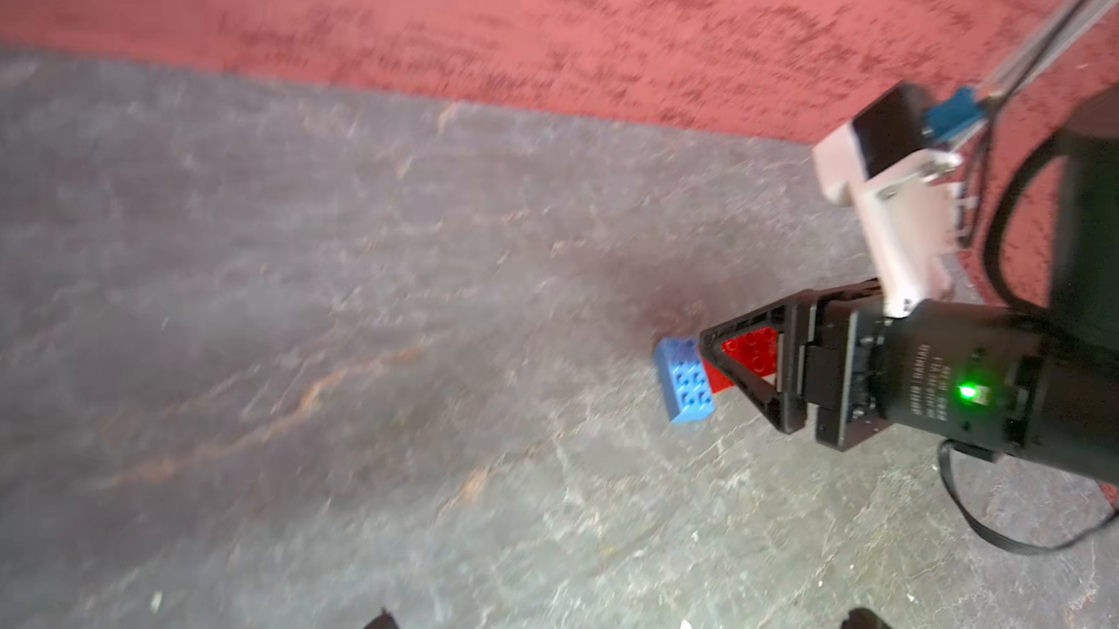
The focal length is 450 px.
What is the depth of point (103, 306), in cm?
26.0
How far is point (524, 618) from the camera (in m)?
0.272
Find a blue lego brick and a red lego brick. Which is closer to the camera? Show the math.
Blue lego brick: pixel (682, 377), depth ≈ 36.1 cm
Red lego brick: pixel (757, 356), depth ≈ 27.9 cm
Depths: 27.9 < 36.1
Closer: red lego brick
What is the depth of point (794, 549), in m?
0.360
